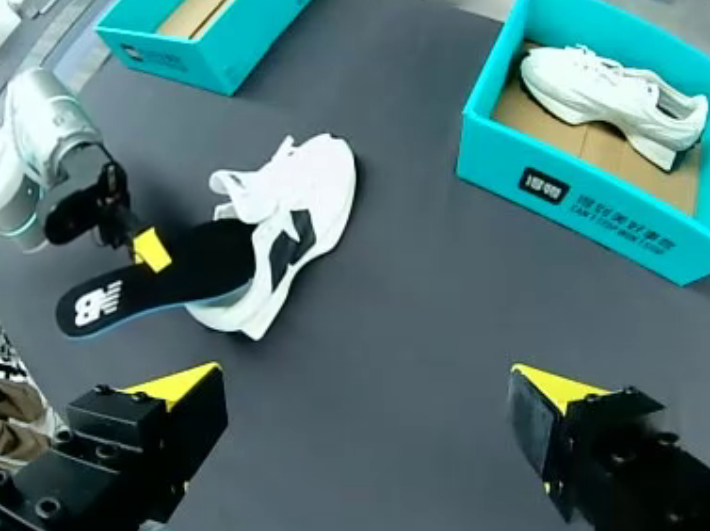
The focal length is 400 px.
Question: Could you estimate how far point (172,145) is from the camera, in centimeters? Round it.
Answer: 61 cm

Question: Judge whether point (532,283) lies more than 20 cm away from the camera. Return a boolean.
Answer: true

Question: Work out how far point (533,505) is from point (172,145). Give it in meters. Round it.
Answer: 0.77 m

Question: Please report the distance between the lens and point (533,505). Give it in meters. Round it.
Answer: 0.39 m

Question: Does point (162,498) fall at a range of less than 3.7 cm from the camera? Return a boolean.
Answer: false

